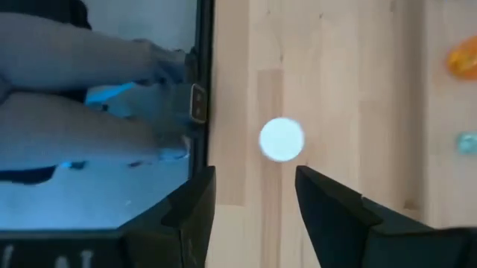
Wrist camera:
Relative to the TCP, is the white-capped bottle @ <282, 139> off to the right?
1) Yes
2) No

1) Yes

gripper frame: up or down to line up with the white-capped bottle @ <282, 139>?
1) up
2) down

2) down

